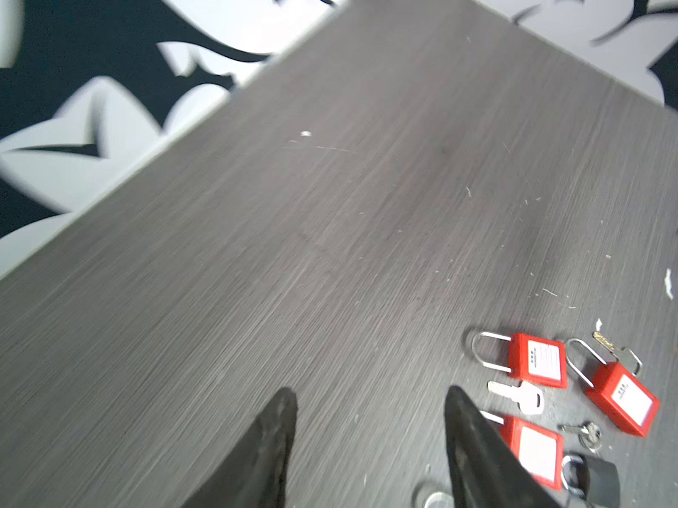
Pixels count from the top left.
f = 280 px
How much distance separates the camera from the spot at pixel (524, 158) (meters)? It's 0.350 meters away.
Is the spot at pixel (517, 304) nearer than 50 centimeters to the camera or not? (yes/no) Yes
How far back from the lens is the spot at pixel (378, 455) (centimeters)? About 24.7 centimeters from the camera.
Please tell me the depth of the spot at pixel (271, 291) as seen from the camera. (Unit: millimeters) The camera is 295 millimeters from the spot at pixel (271, 291).
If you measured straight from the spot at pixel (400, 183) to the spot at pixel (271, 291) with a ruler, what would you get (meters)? Best guess: 0.186 meters.
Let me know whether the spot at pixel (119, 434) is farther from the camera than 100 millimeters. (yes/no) Yes
